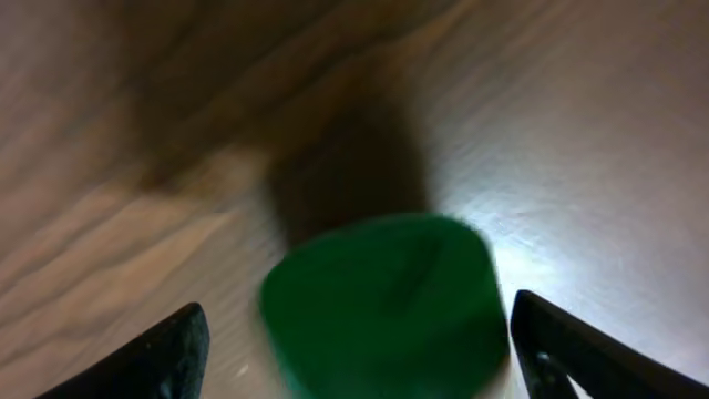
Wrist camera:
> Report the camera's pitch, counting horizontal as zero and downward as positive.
71°
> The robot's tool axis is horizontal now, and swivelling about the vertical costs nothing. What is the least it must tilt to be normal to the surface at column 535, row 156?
90°
